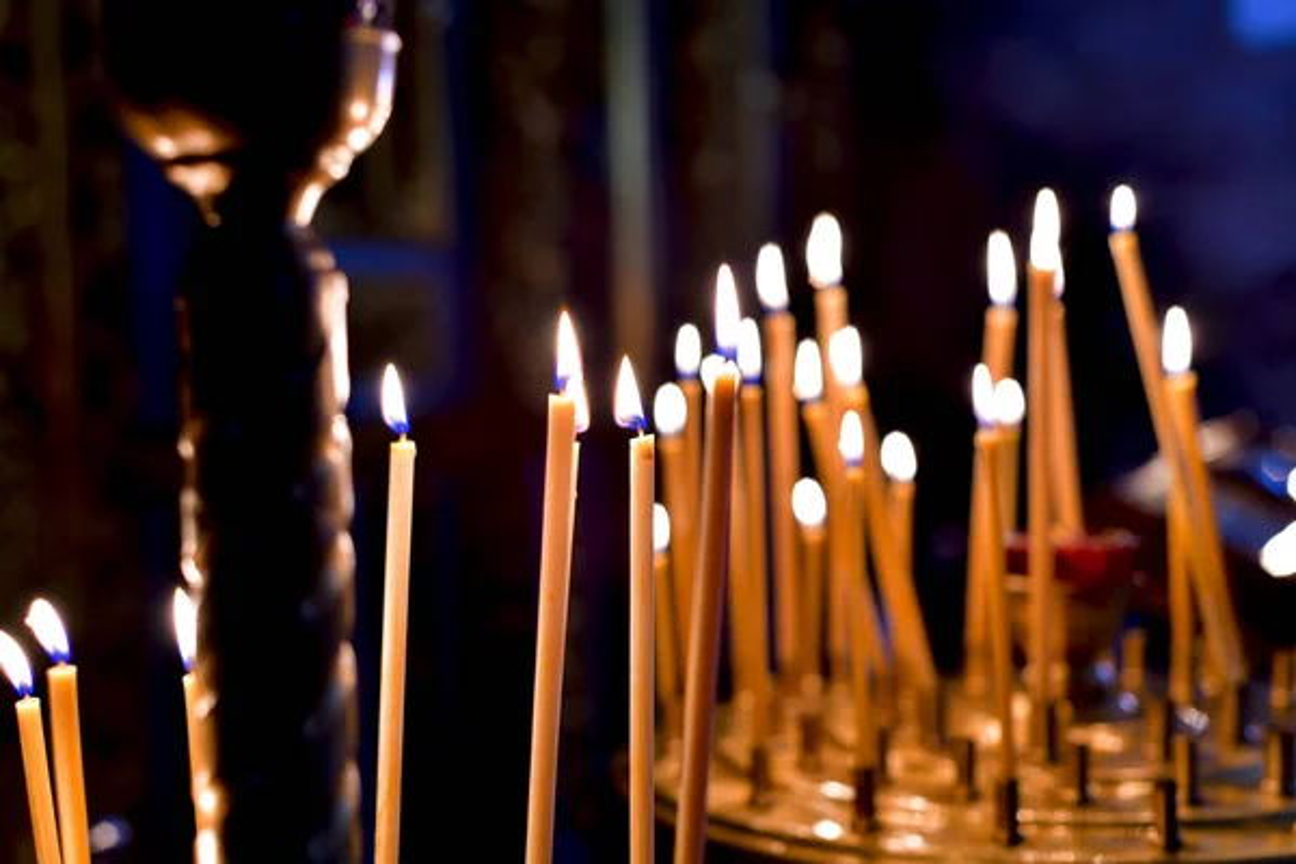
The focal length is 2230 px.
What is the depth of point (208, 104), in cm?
48.4
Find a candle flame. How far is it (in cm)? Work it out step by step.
Pixel: (726, 314)
Endpoints: (724, 264), (729, 359)
Apparent size = sqrt((729 - 724)^2 + (359 - 264)^2) = 95 px
Actual size: about 2.5 cm
Depth = focal length * actual size / apparent size = 2230 * 2.5 / 95 = 58.7 cm
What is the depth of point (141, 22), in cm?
48.3
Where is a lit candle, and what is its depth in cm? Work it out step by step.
Pixel: (1040, 454)
Endpoints: (1040, 739), (1044, 191)
Apparent size = sqrt((1044 - 1040)^2 + (739 - 191)^2) = 548 px
Actual size: about 18.0 cm
Depth = focal length * actual size / apparent size = 2230 * 18.0 / 548 = 73.2 cm
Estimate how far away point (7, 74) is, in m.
0.815
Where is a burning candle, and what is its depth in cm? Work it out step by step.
Pixel: (1169, 437)
Endpoints: (1113, 195), (1234, 683)
Apparent size = sqrt((1234 - 1113)^2 + (683 - 195)^2) = 503 px
Actual size: about 17.1 cm
Depth = focal length * actual size / apparent size = 2230 * 17.1 / 503 = 75.8 cm
